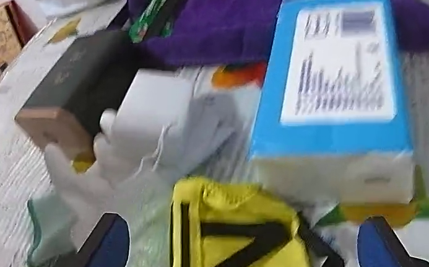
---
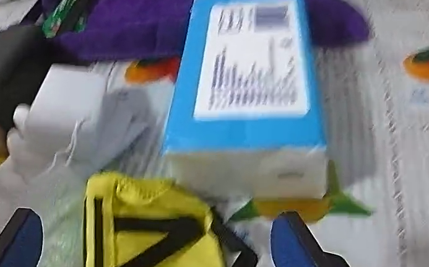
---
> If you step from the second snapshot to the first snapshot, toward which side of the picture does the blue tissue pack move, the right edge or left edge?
Right edge.
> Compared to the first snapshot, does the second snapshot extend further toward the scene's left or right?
Right.
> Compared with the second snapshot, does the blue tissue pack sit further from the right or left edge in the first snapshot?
Left.
